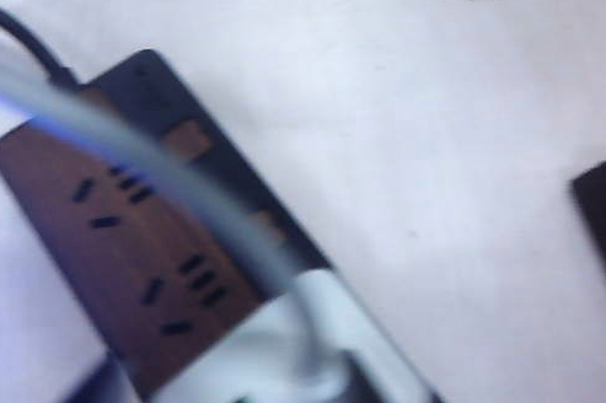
How much do the fingers need to go left or right to get in line with the charger located at 290,372? -> Right: 0.010 meters.
Which one, up or down in the camera frame, makes the tool point straight at the charger located at 290,372? -> Down.
How far ahead, along the approach direction, is the charger located at 290,372 from the gripper fingers? -> 0.040 meters.
